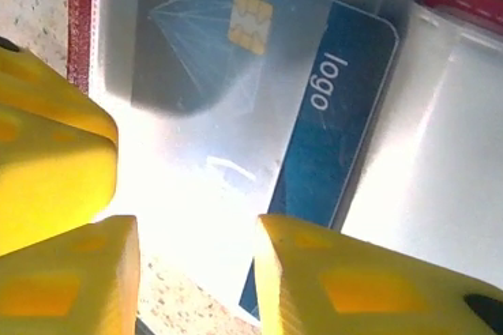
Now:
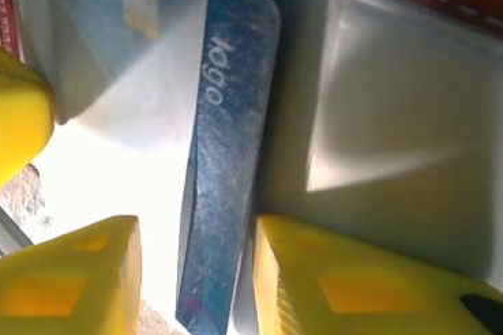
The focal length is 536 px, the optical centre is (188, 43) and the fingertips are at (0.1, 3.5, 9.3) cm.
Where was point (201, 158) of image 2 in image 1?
[295, 156]
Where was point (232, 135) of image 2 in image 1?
[334, 136]
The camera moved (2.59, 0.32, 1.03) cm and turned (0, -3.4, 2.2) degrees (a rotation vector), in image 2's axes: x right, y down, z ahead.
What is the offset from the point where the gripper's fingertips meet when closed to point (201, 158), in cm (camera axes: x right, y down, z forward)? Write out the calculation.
Match in image 1: (295, 156)
Lens distortion: small
With the camera's turn undone = (295, 156) rotated by (0, 3.4, -2.2) degrees = (333, 153)
Shift in x = 333 - 201 = 132 px
Pixels from centre = 333 - 188 = 145 px
Depth = (focal length · move right - pixels from centre · move ahead) / shift = (536 · 2.59 - 145 · 1.03) / 132 = (1388.24 - 149.35) / 132 = 1238.89 / 132 = 9.4 cm
Right of the camera = (x - centre x) · depth / focal length = (201 - 188) · 9.4 / 536 = 0.2 cm
Down from the camera = (y - centre y) · depth / focal length = (158 - 43) · 9.4 / 536 = 2.0 cm
From the fingertips = (right, down, depth) - fingertips = (0.2, 2.0, 9.4) - (0.1, 3.5, 9.3) = (0.1, -1.5, 0.1) cm
Between the fingers? maybe
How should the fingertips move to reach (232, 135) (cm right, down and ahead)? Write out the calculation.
Match in image 1: (334, 136)
Lens distortion: small
With the camera's turn undone = (334, 136) rotated by (0, 3.4, -2.2) degrees = (372, 131)
Shift in x = 372 - 232 = 140 px
Pixels from centre = 372 - 188 = 184 px
Depth = (focal length · move right - pixels from centre · move ahead) / shift = (536 · 2.59 - 184 · 1.03) / 140 = (1388.24 - 189.52) / 140 = 1198.72 / 140 = 8.6 cm
Right of the camera = (x - centre x) · depth / focal length = (232 - 188) · 8.6 / 536 = 0.7 cm
Down from the camera = (y - centre y) · depth / focal length = (135 - 43) · 8.6 / 536 = 1.5 cm
From the fingertips = (right, down, depth) - fingertips = (0.7, 1.5, 8.6) - (0.1, 3.5, 9.3) = (0.6, -2.0, -0.7) cm
Between the fingers? no
